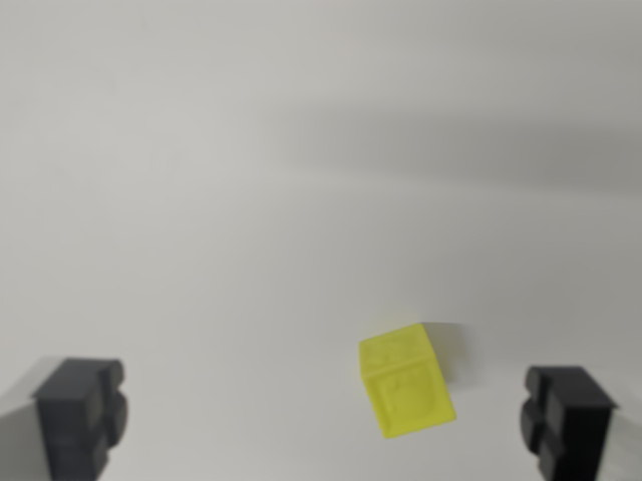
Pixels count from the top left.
[INFO] the spot at (326, 245) depth value: 38.6 centimeters
[INFO] nearest to cam (the spot at (36, 337)|the spot at (502, 65)): The spot at (502, 65)
[INFO] viewer distance to the spot at (337, 372): 41.1 centimeters
[INFO] the spot at (431, 133) depth from viewpoint: 36.4 centimeters
